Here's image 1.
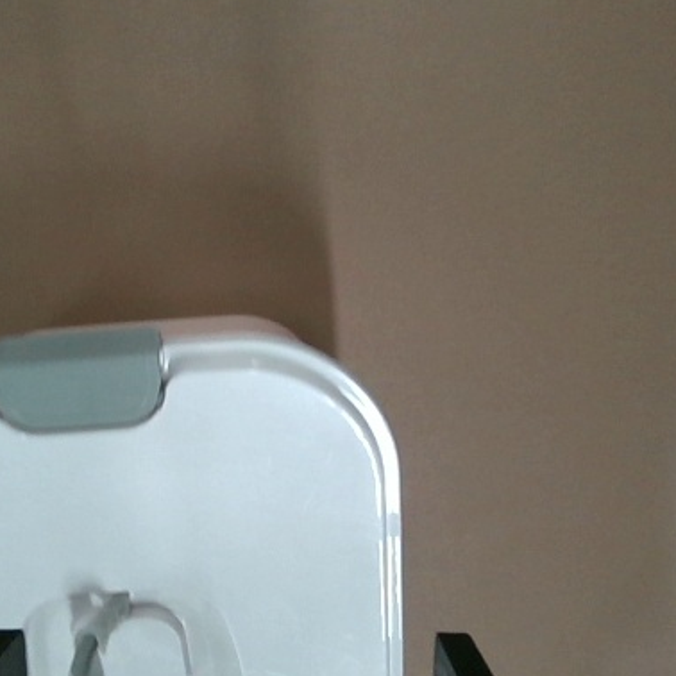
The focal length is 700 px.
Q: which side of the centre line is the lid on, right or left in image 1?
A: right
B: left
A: B
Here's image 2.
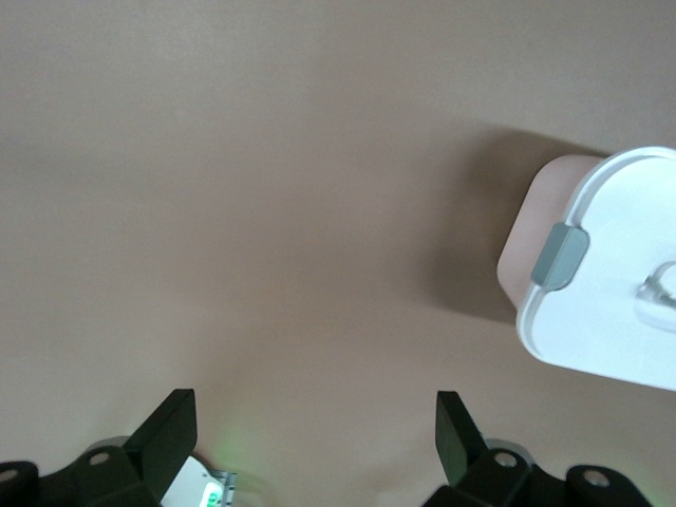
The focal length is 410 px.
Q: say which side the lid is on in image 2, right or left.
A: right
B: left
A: A
